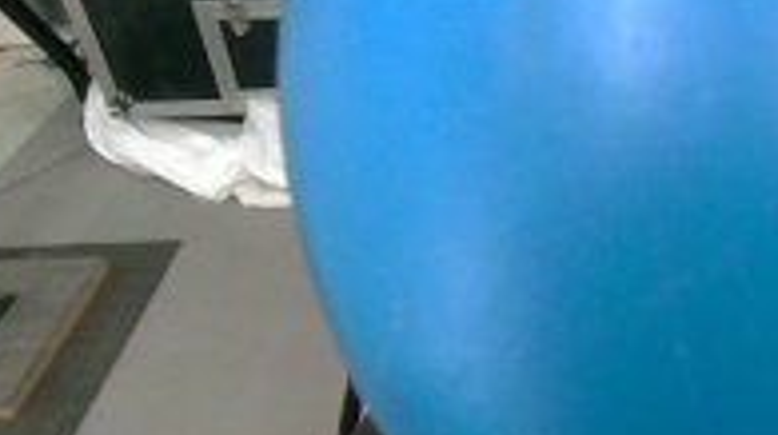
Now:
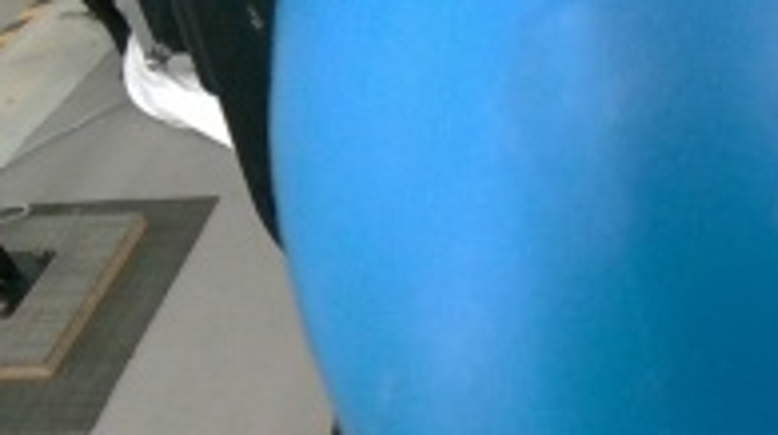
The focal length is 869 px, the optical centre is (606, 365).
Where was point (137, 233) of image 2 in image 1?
[99, 276]
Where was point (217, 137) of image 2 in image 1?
[177, 181]
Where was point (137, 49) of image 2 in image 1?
[98, 97]
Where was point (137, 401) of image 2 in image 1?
out of view
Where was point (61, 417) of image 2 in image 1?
out of view
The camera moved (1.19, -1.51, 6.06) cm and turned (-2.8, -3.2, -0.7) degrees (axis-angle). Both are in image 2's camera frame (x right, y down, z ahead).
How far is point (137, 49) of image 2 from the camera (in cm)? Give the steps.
Match in image 1: (98, 97)
Lens distortion: small
With the camera's turn undone = (98, 97) rotated by (2.8, 3.2, 0.7) degrees = (157, 53)
Disparity in x = 157 - 137 = 20 px
Pixels from centre = 157 - 606 = -449 px
Depth = (focal length * move right - pixels from centre * move ahead) / disparity = (869 * 1.19 - (-449) * 6.06) / 20 = (1034.11 - (-2720.94)) / 20 = 3755.05 / 20 = 187.8 cm
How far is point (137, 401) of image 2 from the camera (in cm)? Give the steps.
Match in image 1: out of view, so can't triangulate
Estimated depth ~ 129.3 cm
